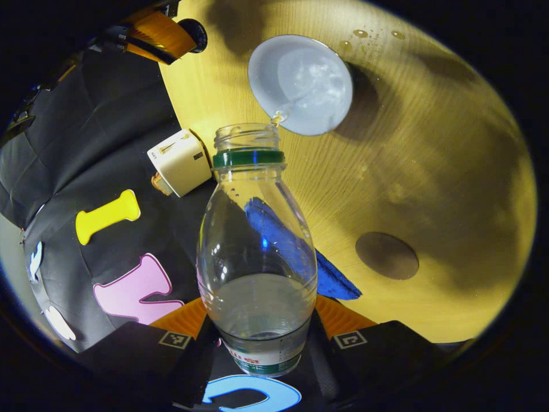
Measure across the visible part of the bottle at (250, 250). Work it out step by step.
Actual size ~ 5.5 cm
Edges: (197, 250), (314, 250)
Size in the image = 314 - 197 = 117 px
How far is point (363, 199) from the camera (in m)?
0.16
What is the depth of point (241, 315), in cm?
7.3
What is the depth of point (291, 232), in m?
0.08
